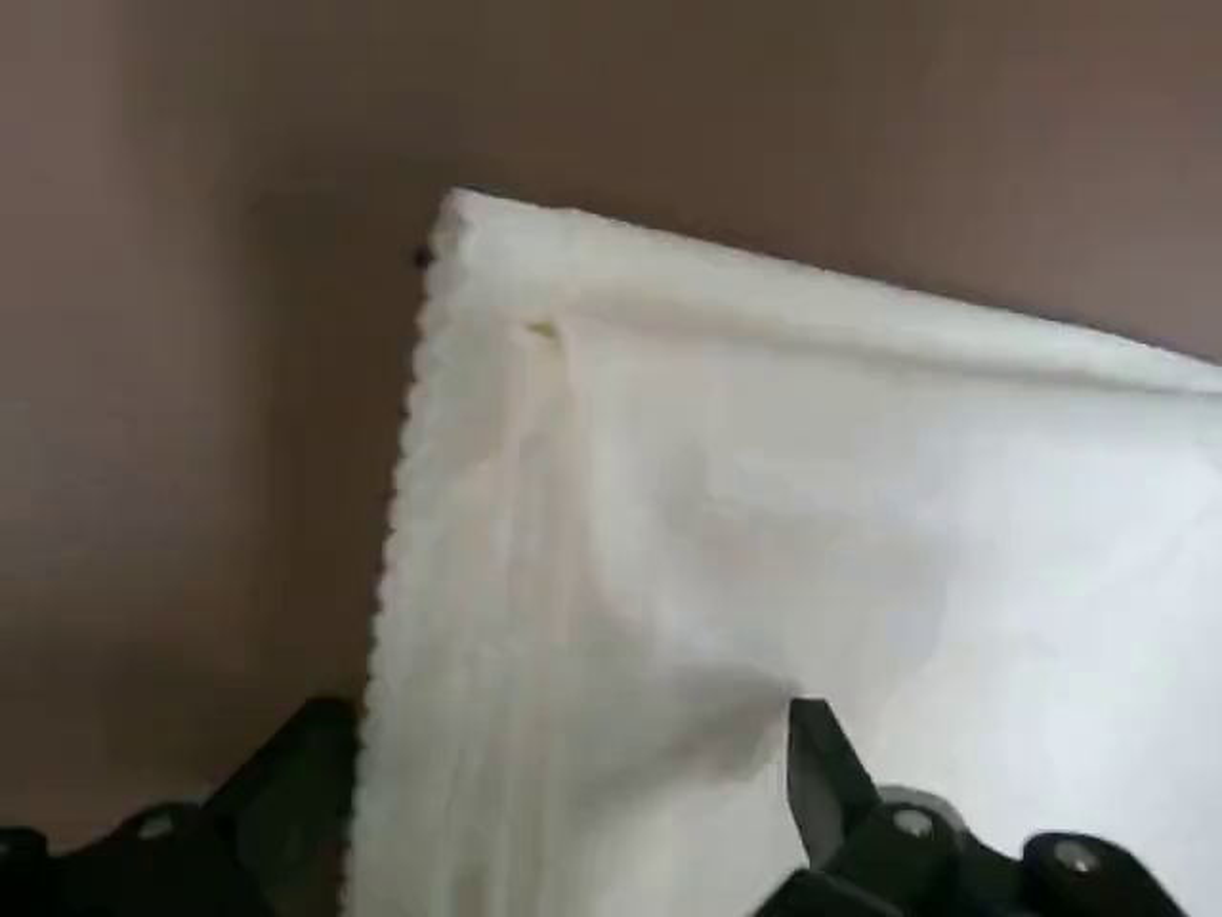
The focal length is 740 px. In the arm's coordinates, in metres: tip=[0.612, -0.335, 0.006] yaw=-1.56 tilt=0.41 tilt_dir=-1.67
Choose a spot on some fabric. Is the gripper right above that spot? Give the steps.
Fabric: pixel (711, 482)
Spot straight below the gripper: (575, 709)
Gap right in the picture ~ 0.028 m
Gap up in the picture ~ 0.048 m
Picture right, in the arm's axes = (cos(yaw), sin(yaw)) = (cos(-1.56), sin(-1.56)) = (0.011, -1.000)
Picture up, in the arm's axes = (-sin(yaw), cos(yaw)) = (1.000, 0.011)
Move = gap right * picture right + gap up * picture up = 0.028 * (0.011, -1.000) + 0.048 * (1.000, 0.011) = (0.048, -0.027) m
New position = tip + move = (0.612, -0.335) + (0.048, -0.027) = (0.660, -0.362) m
Length of the move = sqrt(0.048**2 + (-0.027)**2) = 0.055 m
Lined up (within 0.02 m)? 0.055 >= 0.02, so no
